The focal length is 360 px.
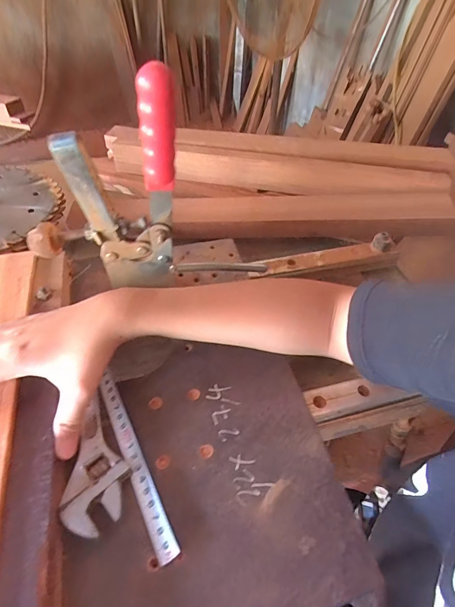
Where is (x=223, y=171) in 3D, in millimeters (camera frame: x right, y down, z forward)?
(-7, -235, 633)

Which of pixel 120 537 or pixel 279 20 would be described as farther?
pixel 279 20

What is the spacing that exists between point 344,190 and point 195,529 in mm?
550

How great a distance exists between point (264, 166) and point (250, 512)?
0.529 meters

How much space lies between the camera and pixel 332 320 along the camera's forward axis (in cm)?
37.2

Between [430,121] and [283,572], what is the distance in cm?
143.5

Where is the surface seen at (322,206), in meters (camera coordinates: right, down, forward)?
(0.143, -0.146, 0.539)

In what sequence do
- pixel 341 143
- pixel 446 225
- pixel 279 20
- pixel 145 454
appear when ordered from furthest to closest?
pixel 279 20 → pixel 341 143 → pixel 446 225 → pixel 145 454

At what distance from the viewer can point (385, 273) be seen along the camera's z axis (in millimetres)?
532

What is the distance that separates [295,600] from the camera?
0.236 m

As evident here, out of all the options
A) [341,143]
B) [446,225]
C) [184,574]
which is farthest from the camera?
[341,143]

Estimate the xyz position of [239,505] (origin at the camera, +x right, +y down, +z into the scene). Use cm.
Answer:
(0.9, 15.6, 27.4)

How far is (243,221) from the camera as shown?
53.7 centimetres

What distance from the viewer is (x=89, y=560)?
251 millimetres

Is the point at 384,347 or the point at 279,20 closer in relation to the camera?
the point at 384,347

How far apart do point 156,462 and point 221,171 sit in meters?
0.502

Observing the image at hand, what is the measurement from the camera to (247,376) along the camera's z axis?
349 millimetres

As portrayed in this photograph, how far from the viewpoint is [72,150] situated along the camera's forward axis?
262 mm

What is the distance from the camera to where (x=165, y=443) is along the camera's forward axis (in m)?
0.306

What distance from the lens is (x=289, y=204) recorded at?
547 millimetres

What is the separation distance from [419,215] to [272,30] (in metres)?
2.005

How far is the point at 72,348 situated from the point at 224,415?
14.3cm

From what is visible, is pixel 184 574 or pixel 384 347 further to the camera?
pixel 384 347
